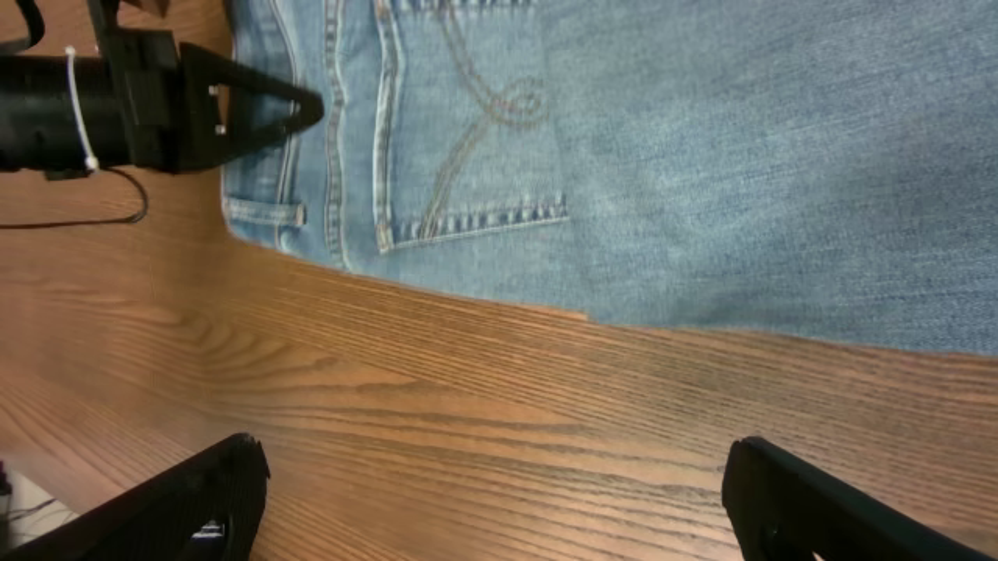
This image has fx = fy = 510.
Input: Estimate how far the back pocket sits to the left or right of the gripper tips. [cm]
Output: Left 1.7 cm.
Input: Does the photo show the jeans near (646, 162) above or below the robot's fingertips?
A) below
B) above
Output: B
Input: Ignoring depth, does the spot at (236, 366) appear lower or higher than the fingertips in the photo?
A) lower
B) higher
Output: B
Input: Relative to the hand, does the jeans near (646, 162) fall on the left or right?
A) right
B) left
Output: A
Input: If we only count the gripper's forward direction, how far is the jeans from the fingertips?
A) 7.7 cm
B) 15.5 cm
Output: B
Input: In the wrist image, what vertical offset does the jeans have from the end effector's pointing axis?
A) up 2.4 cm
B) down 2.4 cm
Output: A
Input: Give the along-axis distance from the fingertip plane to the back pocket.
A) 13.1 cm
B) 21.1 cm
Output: B
